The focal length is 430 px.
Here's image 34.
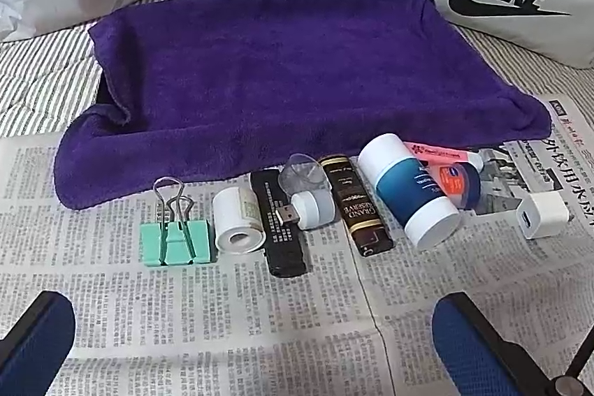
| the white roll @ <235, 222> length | 4 centimeters |
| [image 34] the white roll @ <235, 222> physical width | 3 centimeters |
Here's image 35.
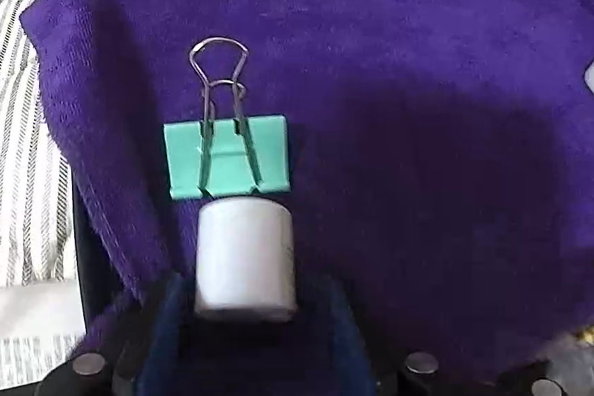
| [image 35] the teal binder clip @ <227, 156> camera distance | 15 centimeters |
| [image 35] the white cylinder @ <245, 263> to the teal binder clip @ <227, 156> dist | 4 centimeters |
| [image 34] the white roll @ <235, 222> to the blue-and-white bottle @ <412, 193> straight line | 11 centimeters |
